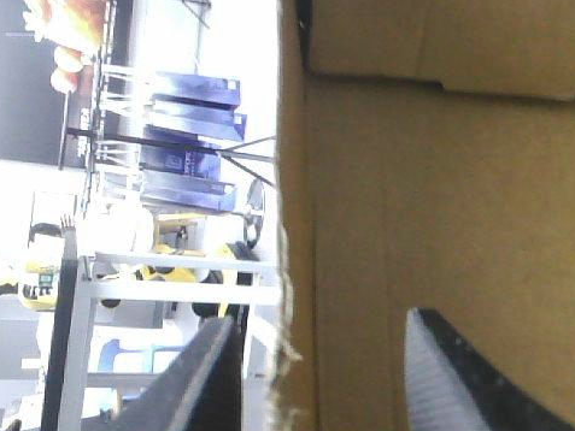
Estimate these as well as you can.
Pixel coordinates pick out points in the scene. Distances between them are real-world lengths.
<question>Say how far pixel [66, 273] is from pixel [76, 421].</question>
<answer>0.43 m</answer>
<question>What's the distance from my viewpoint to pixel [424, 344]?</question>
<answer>0.10 m</answer>
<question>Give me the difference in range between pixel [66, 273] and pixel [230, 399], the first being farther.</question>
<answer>1.62 m</answer>
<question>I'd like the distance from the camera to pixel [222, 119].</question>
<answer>2.30 m</answer>
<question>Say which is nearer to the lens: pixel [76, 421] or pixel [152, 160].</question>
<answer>Pixel [76, 421]</answer>
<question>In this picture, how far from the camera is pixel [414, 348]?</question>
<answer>0.11 m</answer>
